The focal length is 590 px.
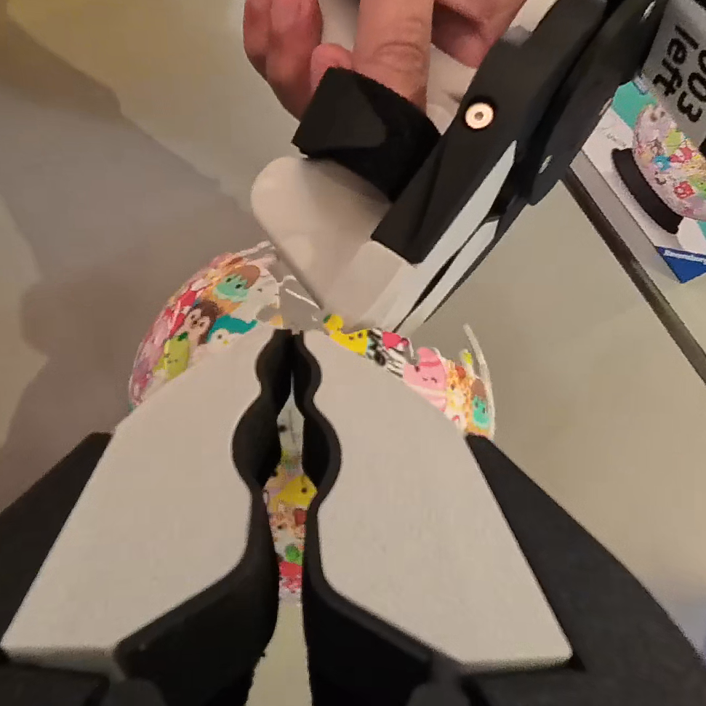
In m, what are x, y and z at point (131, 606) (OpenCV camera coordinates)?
(-0.026, 0.029, 0.064)

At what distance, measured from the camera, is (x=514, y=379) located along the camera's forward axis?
0.376m

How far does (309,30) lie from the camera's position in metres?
0.187

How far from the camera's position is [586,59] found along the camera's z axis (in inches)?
6.10

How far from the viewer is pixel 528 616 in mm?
68

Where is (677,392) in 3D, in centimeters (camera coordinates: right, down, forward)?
(23.2, 3.1, 45.4)

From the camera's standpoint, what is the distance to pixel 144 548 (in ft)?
0.232

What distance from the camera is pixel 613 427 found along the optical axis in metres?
0.405

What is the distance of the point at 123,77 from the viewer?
1.035ft

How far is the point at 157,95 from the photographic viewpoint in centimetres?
32.3

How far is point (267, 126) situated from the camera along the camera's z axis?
0.355m

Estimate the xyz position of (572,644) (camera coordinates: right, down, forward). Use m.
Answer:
(0.024, 0.033, 0.066)
